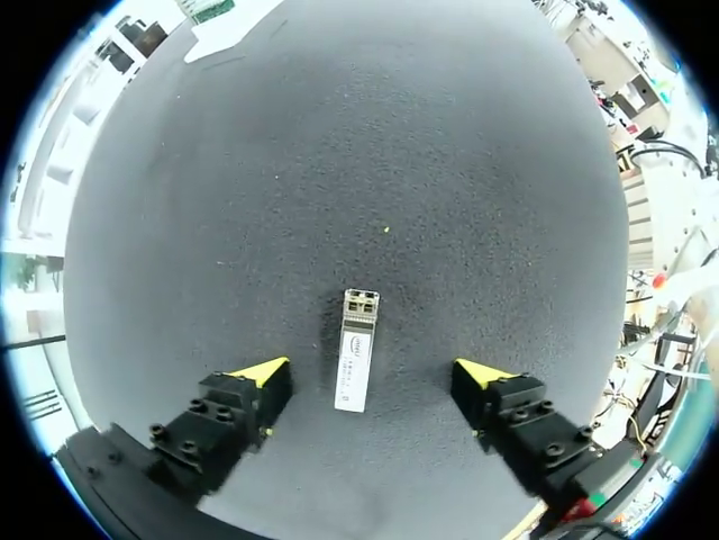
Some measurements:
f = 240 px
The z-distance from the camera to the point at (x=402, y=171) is 0.105 m.
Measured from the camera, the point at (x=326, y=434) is 0.100 m away.
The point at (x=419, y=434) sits 0.100 m from the camera.
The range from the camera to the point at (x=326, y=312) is 0.103 m.
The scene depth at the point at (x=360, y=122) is 0.106 m.
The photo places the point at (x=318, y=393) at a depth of 0.101 m.
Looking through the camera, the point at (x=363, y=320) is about 0.094 m away.
